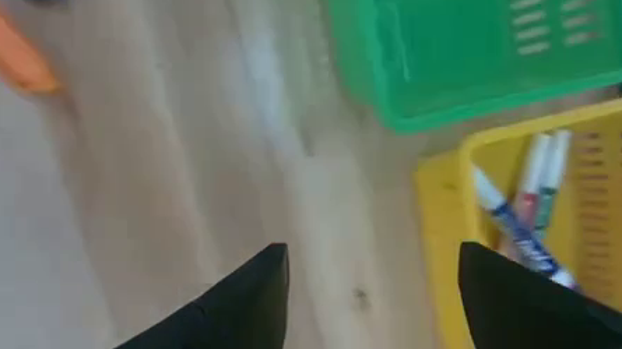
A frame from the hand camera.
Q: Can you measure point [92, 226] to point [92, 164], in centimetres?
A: 2.4
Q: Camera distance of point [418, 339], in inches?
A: 8.7
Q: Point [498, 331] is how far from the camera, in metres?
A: 0.084
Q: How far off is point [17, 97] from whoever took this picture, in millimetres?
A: 165
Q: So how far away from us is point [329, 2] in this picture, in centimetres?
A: 18.9
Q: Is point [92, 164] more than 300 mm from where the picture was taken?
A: Nope.
